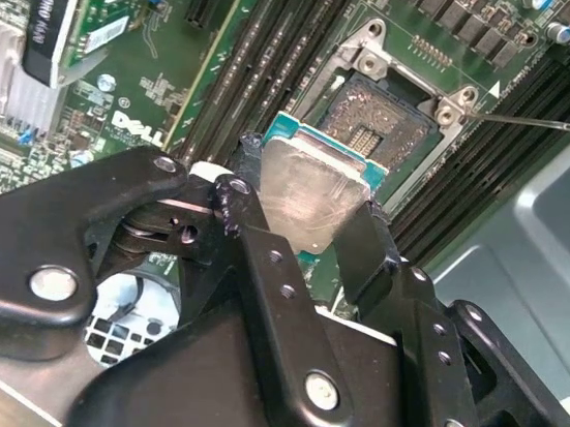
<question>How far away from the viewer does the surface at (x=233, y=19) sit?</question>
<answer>Measured from the camera, the surface at (x=233, y=19) is 14.8 centimetres away.</answer>
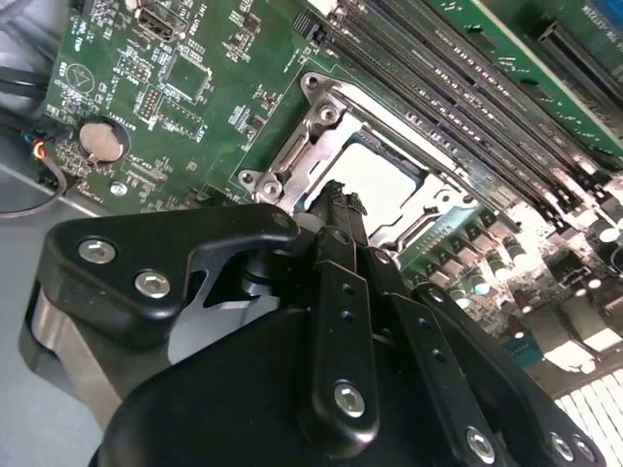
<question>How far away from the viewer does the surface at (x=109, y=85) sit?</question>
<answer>Measured from the camera, the surface at (x=109, y=85) is 17.0 centimetres away.</answer>
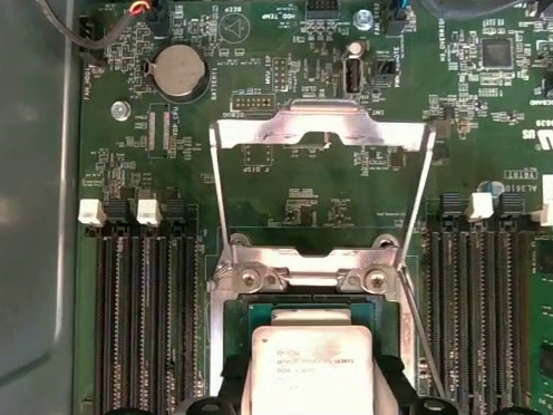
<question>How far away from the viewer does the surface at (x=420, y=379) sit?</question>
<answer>Measured from the camera, the surface at (x=420, y=379) is 16.3 centimetres away.</answer>
